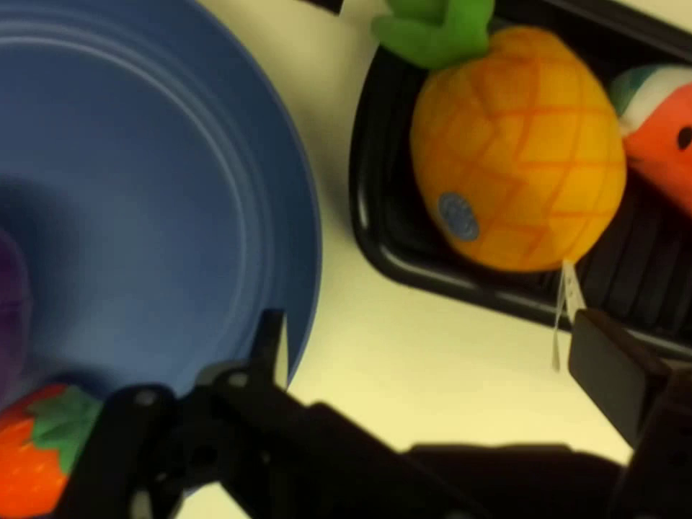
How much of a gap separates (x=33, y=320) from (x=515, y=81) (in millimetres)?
235

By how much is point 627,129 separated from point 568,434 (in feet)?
0.560

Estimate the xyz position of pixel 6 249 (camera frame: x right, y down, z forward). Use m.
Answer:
(-0.140, -0.004, 0.212)

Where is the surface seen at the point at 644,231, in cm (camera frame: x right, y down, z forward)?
(15.9, -1.5, 29.0)

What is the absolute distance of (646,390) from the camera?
0.416 feet

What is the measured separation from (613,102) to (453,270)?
0.328ft

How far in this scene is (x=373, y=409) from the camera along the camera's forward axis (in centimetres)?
28.3

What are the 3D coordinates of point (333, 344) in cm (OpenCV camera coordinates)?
(-0.7, 4.4, 27.4)

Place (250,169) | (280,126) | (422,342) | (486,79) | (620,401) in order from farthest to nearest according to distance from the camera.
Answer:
(422,342)
(250,169)
(280,126)
(486,79)
(620,401)

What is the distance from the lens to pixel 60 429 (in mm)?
208

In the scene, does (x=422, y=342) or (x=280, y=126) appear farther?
(x=422, y=342)

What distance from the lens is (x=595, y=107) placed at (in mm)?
201

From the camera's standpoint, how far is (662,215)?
0.290 m

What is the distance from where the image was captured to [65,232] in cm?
24.2

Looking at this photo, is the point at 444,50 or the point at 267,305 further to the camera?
the point at 267,305

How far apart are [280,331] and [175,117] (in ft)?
0.471

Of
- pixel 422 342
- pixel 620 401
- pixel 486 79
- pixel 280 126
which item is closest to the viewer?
pixel 620 401

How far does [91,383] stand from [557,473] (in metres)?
0.228

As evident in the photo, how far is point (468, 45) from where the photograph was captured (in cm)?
21.2

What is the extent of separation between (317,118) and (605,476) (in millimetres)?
206

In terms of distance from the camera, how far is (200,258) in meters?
0.254

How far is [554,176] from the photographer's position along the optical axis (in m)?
0.200

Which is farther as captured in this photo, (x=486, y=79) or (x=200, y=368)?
(x=200, y=368)
